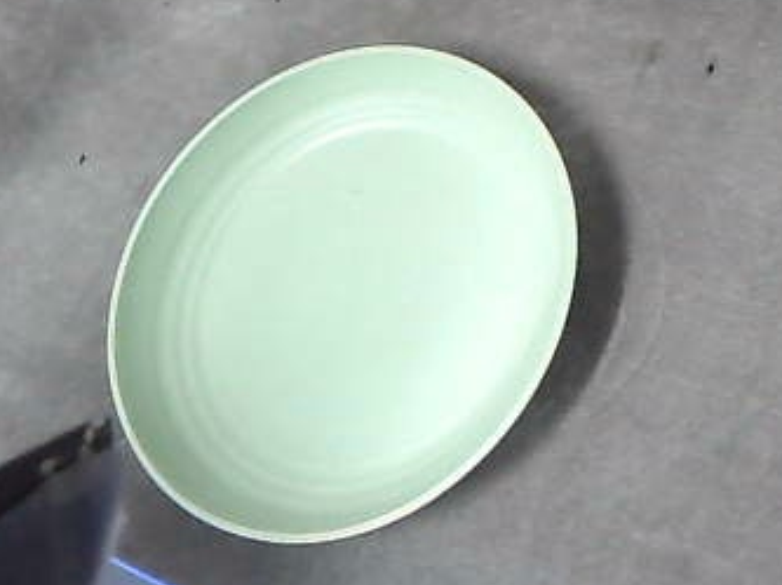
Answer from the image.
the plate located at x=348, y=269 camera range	42.1 centimetres.
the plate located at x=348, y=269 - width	19.5 centimetres.
